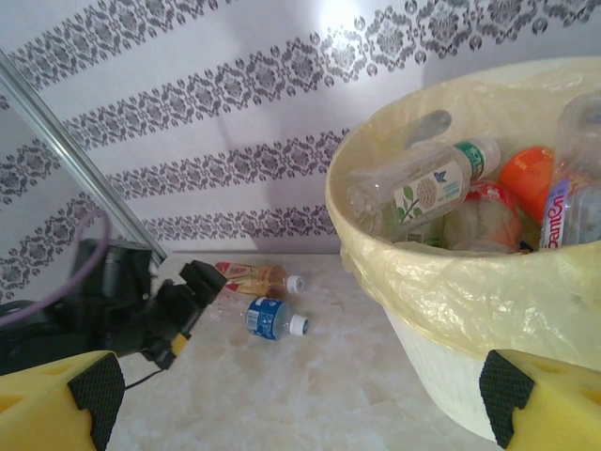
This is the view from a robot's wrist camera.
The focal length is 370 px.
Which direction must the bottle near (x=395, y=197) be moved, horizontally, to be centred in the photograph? left
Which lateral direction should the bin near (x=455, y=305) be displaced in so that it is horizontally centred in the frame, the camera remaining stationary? left
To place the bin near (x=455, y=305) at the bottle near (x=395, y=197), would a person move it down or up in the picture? up
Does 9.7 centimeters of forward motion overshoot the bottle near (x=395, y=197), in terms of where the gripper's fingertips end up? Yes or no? no
